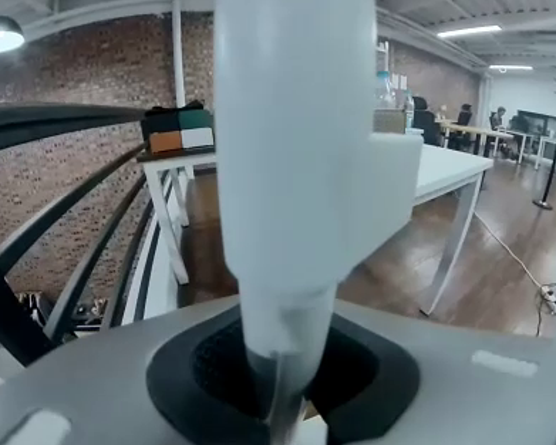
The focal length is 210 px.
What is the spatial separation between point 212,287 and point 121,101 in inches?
96.02

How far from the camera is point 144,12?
1.539 metres

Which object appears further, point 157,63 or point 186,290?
point 157,63

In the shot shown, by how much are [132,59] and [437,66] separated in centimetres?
521.5

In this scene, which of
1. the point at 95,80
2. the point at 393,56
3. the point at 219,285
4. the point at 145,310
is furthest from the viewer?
the point at 393,56

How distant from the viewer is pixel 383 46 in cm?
268.3

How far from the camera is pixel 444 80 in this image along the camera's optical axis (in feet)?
10.444

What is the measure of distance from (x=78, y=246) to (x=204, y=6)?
375.7cm

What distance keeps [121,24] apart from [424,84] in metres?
4.950

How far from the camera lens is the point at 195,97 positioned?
7.549 feet

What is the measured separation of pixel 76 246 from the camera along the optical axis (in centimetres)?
249.0

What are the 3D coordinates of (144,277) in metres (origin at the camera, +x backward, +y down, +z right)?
(-0.957, 0.289, -0.653)

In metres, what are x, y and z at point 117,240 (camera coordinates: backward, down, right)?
(-2.965, 0.360, -2.549)

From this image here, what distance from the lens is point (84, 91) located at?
5.511 ft

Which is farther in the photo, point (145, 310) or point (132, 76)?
point (132, 76)

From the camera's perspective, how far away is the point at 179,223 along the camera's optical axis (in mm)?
1650

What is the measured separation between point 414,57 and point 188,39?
12.513 ft

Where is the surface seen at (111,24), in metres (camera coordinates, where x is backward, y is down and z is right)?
(-1.460, -2.232, -1.960)

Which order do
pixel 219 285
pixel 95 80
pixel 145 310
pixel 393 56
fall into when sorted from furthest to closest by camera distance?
pixel 393 56, pixel 95 80, pixel 219 285, pixel 145 310

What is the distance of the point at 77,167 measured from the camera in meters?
2.088

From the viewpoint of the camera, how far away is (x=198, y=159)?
719mm

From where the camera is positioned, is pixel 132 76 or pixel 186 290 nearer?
pixel 186 290

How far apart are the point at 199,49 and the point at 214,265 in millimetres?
2572
